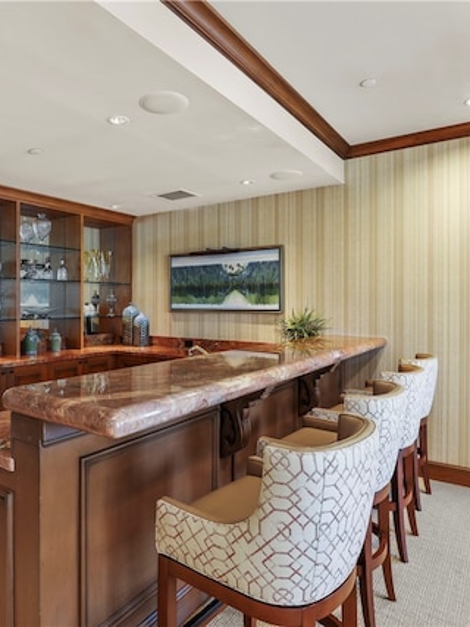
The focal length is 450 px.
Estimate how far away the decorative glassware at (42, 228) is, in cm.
493.0
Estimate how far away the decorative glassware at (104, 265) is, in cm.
553.1
